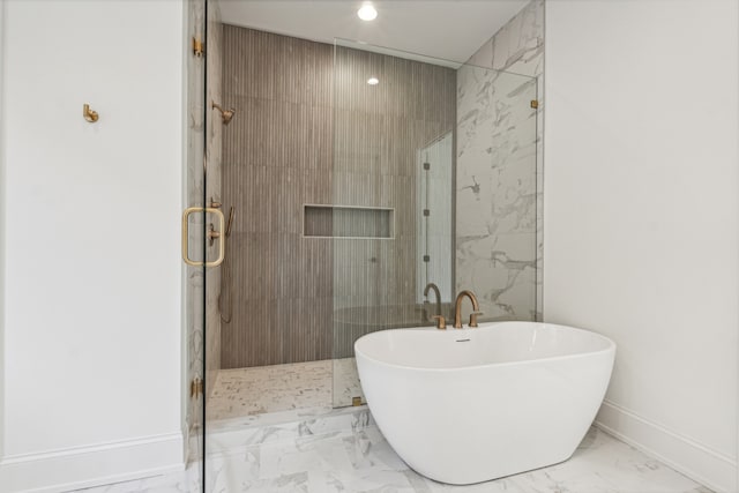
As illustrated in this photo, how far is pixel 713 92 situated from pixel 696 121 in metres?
0.12

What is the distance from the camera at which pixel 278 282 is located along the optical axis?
292 cm

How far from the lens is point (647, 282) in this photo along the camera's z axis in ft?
5.80

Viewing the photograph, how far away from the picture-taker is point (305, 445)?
1.84 m

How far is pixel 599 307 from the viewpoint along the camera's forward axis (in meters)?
2.02

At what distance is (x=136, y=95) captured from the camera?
157cm

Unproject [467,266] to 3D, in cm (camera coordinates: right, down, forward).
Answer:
(66, 13, 240)

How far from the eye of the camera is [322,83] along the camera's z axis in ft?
9.91

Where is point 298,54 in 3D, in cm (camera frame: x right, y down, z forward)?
(-60, -161, 296)

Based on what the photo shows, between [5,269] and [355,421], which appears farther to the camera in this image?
[355,421]

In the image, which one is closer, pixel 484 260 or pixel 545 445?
pixel 545 445

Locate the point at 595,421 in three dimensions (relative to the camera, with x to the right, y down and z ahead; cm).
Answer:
(132, 102, 205)

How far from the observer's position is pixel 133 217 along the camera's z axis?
1.57 metres

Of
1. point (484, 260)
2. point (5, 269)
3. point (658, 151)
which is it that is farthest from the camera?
point (484, 260)

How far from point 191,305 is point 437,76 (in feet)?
6.51

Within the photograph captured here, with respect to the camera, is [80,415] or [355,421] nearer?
[80,415]

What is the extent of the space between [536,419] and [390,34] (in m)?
2.85

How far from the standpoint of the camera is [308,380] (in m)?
2.59

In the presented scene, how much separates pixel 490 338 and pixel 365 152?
1362 mm

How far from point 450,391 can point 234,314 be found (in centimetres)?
203

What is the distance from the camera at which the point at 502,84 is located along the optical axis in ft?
8.13

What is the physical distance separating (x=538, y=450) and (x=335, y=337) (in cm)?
117

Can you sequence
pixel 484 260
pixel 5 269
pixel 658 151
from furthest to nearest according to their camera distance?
1. pixel 484 260
2. pixel 658 151
3. pixel 5 269
